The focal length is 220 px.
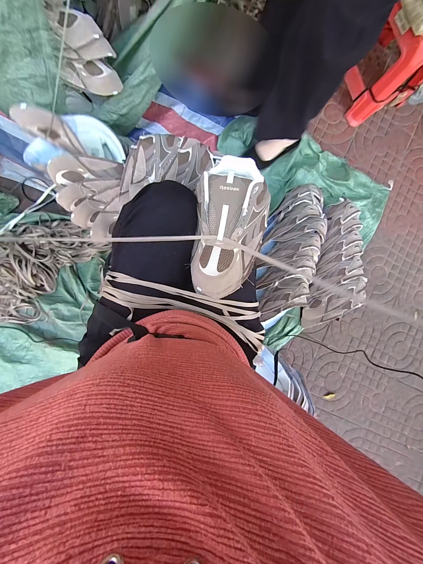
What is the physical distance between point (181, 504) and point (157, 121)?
0.953 m

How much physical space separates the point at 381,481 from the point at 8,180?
3.583 feet

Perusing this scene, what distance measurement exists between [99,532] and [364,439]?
121.7 cm

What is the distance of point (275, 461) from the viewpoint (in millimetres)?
176

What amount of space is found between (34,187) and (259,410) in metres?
0.919

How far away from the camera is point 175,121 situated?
789 millimetres

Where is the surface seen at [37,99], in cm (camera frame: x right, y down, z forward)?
(-42.5, -44.6, 54.4)

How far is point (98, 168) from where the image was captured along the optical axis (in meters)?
0.565

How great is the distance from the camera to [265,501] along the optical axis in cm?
14.9

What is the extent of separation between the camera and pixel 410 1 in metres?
0.600

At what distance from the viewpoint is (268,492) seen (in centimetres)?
15.2

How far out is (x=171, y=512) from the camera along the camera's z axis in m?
0.134

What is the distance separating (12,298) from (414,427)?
1662mm

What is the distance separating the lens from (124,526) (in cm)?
12.4

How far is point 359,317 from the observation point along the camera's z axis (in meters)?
0.942

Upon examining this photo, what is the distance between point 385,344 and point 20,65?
1486mm

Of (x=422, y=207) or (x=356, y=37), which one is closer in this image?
(x=356, y=37)

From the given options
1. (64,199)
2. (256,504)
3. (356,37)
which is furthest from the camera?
(64,199)

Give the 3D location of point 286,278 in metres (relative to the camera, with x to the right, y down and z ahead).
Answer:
(0.250, -0.011, 0.745)

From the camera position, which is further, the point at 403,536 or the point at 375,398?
the point at 375,398

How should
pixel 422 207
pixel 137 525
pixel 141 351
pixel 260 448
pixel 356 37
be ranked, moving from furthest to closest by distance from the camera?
pixel 422 207
pixel 356 37
pixel 141 351
pixel 260 448
pixel 137 525

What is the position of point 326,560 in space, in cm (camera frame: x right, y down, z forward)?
(7.3, 17.6, 14.1)

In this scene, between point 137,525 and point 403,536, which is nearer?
point 137,525
